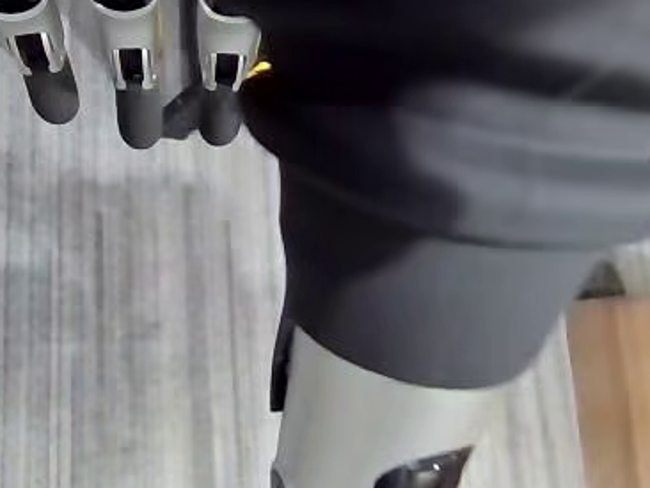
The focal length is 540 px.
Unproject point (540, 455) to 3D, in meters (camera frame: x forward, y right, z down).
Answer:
(1.089, 0.391, 0.391)

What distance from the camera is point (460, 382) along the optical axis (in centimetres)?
7.2

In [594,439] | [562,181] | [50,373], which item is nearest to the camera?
[562,181]

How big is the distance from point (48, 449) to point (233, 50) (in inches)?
23.02

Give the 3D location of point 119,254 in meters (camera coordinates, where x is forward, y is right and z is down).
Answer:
(0.628, -0.256, 0.014)

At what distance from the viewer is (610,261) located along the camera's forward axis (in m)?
1.376

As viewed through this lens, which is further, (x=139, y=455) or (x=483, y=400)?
(x=139, y=455)

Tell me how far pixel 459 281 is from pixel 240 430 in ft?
2.272

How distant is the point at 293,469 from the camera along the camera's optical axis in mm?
89

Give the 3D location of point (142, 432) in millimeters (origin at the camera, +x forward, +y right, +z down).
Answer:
(626, -221, 227)

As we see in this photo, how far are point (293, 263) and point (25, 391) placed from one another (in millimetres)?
603

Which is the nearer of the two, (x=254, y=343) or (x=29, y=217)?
(x=29, y=217)

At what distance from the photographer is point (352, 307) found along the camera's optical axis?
71mm

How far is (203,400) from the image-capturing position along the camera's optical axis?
67.5 cm

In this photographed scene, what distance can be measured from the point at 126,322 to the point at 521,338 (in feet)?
2.039

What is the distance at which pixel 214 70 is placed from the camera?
147 millimetres

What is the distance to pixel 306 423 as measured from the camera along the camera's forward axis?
0.084 metres

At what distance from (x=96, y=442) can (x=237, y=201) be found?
0.352 metres

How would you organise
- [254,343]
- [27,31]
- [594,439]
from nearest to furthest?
[27,31] → [254,343] → [594,439]

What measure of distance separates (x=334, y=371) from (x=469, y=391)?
0.018m

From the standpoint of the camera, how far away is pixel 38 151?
0.584 m

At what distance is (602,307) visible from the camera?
4.328 ft
